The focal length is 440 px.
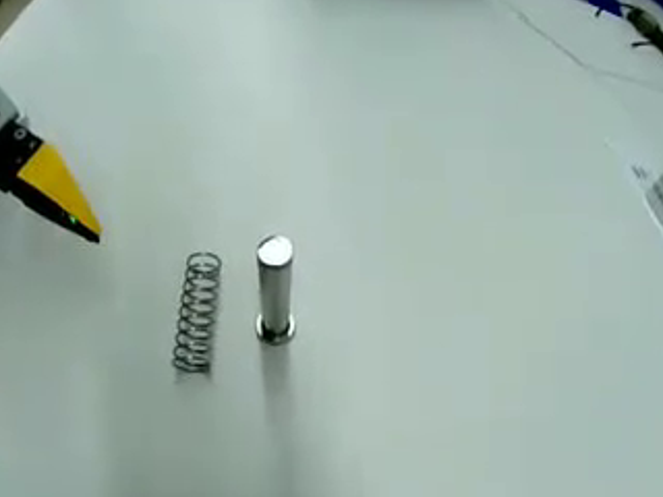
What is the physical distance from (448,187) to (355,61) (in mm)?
142

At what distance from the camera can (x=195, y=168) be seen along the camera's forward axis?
23.6 cm

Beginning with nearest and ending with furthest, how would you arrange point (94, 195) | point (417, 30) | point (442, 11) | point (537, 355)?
point (537, 355)
point (94, 195)
point (417, 30)
point (442, 11)

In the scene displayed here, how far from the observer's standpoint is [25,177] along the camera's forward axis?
148 millimetres

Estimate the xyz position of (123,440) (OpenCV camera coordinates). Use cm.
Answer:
(-8.3, 7.4, 14.7)

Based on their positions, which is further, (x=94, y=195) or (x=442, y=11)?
(x=442, y=11)

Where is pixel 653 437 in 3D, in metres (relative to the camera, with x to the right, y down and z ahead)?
(0.178, 0.090, 0.172)

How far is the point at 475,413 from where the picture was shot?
0.172m

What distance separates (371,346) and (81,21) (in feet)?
1.433

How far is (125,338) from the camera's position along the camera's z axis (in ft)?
0.567

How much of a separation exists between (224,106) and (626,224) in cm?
28.6

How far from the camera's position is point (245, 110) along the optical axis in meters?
0.270

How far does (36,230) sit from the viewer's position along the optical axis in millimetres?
202

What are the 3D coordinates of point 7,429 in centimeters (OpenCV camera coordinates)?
(-14.2, 7.3, 14.0)

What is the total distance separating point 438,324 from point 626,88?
0.444 metres

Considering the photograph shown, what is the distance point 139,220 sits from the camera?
8.30 inches

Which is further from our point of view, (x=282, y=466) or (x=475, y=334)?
(x=475, y=334)

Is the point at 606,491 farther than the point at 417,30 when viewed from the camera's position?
No

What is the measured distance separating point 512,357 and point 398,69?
235 mm

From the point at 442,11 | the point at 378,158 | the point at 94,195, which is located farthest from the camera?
the point at 442,11

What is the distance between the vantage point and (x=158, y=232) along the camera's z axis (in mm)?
207

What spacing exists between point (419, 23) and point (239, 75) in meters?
0.203

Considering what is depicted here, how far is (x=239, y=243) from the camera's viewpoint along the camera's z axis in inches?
8.21
